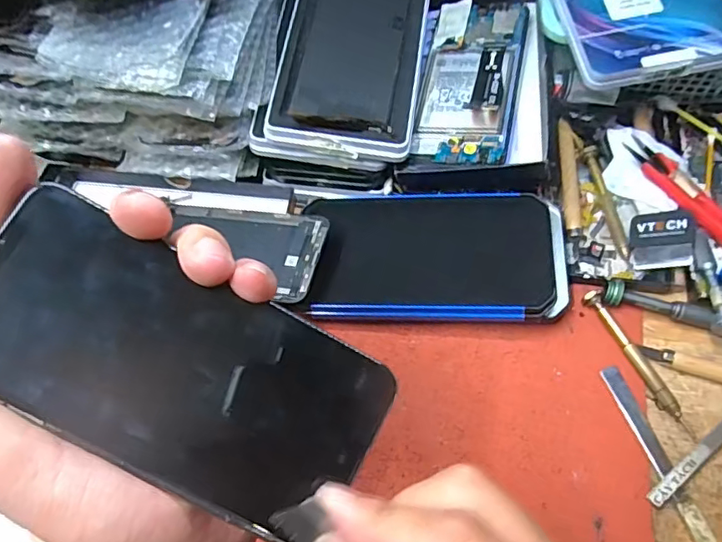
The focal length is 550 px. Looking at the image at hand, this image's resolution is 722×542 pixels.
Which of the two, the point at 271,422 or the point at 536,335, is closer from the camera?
the point at 271,422

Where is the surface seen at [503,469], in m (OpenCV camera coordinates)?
(0.086, 0.119, 0.315)

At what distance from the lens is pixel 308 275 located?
1.165ft

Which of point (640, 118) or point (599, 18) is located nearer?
point (599, 18)

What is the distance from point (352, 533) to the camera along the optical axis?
15.5 centimetres

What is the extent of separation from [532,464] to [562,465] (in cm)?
1.7

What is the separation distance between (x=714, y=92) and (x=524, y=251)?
19.9 cm

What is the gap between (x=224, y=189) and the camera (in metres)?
0.414

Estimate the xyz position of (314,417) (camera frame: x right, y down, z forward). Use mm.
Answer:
(-16, 50, 181)

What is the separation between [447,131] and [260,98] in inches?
5.17

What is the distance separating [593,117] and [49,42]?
363 millimetres

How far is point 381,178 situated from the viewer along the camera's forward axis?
1.349 ft

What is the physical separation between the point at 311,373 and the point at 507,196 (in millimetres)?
248

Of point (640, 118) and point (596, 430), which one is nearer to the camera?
point (596, 430)

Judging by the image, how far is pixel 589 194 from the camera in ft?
1.337

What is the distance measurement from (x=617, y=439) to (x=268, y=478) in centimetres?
23.8

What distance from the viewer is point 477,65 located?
407 mm

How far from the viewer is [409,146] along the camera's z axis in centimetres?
38.4

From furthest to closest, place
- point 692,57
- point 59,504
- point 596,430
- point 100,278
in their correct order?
1. point 692,57
2. point 596,430
3. point 100,278
4. point 59,504

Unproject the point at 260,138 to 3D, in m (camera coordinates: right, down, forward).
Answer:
(-0.069, -0.091, 0.389)

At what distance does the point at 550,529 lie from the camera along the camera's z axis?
297mm

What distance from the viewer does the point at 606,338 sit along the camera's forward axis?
34.9 cm

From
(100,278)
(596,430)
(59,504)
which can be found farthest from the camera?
(596,430)
